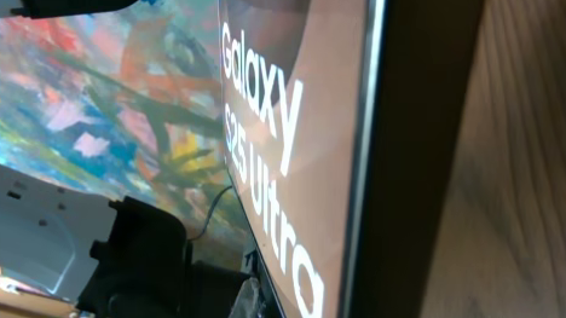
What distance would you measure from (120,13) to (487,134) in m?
0.79

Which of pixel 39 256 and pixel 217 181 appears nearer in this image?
pixel 39 256

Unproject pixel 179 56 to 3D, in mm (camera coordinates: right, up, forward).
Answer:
(-236, 235, 889)

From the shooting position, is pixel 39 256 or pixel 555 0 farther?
pixel 39 256

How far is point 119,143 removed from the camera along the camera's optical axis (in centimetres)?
118.8

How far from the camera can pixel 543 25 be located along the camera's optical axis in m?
0.23

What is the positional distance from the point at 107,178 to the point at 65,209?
3.894 feet

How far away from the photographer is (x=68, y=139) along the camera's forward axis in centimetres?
119.4

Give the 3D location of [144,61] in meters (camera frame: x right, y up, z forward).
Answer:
(-0.325, 0.229, 0.908)

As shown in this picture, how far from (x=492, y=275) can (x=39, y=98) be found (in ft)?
3.86

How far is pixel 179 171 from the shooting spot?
4.225ft

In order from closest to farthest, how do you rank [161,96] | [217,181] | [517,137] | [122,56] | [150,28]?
[517,137] → [150,28] → [122,56] → [161,96] → [217,181]

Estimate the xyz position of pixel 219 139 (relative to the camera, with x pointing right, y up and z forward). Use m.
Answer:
(-0.184, 0.056, 1.128)

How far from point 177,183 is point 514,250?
124.9 cm

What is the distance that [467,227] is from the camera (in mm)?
220

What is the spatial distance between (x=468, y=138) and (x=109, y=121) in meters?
1.06

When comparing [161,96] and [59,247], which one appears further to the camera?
[161,96]

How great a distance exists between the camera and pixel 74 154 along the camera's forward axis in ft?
4.13

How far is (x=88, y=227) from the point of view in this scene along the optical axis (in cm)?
27.1

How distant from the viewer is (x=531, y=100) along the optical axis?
215 mm

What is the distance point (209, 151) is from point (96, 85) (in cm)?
36.4

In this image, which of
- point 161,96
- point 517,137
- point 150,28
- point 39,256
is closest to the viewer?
point 517,137

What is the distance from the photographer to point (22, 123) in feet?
3.78
